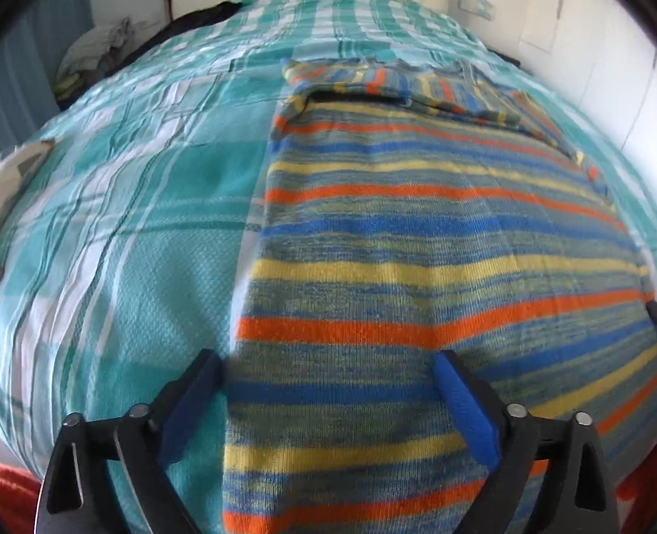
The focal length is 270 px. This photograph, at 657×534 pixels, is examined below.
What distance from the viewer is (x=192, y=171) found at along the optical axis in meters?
0.170

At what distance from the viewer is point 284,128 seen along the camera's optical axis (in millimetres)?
195

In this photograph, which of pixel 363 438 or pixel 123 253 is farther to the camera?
pixel 123 253

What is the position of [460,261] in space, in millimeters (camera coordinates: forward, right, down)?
(128, 68, -4)

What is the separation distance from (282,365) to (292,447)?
34 mm

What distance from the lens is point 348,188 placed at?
0.504 feet

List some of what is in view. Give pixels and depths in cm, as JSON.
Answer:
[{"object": "teal plaid bedspread", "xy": [122, 232], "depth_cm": 13.9}]

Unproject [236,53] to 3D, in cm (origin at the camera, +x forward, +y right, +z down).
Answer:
(40.5, -18.6, -44.1)

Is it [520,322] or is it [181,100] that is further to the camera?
[181,100]

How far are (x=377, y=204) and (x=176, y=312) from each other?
11.8 centimetres

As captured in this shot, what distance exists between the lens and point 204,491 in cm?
7.7

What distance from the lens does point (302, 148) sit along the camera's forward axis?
177 mm

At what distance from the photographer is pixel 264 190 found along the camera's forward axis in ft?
0.509

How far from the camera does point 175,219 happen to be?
143 millimetres

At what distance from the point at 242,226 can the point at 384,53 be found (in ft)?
1.457

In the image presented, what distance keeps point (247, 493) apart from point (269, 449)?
0.023 m

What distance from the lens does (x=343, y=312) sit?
11.3 cm

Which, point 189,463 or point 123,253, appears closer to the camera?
point 189,463
